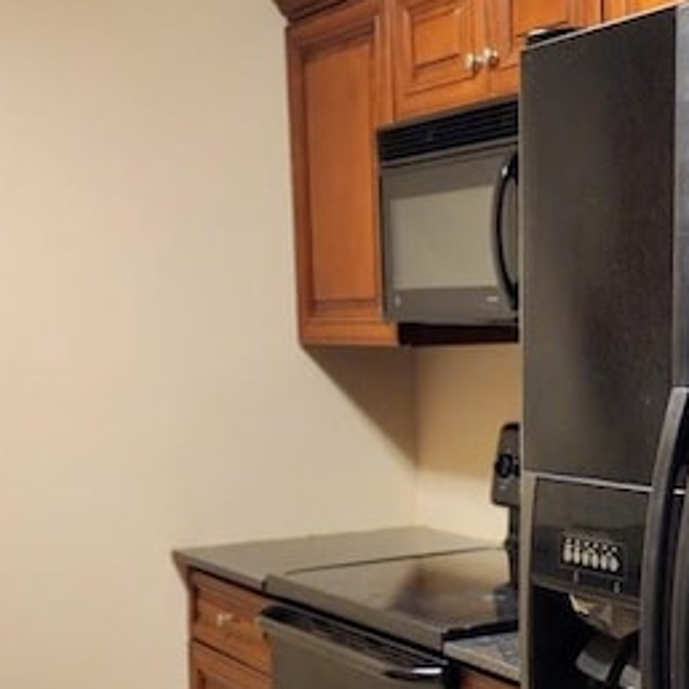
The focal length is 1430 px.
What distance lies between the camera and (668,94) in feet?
5.15

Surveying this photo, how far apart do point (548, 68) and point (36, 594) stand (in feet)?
6.66

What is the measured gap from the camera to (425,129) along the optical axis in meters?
2.92

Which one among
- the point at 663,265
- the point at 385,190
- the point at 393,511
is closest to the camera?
the point at 663,265

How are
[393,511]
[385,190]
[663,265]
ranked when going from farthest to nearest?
1. [393,511]
2. [385,190]
3. [663,265]

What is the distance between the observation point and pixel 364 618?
103 inches

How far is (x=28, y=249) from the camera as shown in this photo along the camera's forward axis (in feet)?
11.0

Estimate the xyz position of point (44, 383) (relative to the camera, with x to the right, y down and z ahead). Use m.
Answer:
(-0.67, 0.09, 3.35)

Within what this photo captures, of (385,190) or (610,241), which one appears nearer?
(610,241)

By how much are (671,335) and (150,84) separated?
2.13 meters

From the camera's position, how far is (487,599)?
2.66m

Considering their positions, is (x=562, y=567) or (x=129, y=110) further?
(x=129, y=110)

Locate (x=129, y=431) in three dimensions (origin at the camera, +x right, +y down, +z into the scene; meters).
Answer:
(-0.50, 0.21, 3.43)

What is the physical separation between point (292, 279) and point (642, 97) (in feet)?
6.69

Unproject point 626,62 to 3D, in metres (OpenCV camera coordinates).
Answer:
(0.32, -0.32, 1.64)

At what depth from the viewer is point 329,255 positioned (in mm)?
3440

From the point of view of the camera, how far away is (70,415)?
133 inches

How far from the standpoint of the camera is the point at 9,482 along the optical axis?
130 inches

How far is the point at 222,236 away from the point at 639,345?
2.02 m

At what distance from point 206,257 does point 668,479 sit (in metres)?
2.15

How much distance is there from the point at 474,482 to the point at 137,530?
32.0 inches

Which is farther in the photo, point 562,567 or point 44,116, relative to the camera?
point 44,116

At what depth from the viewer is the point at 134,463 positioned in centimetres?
344
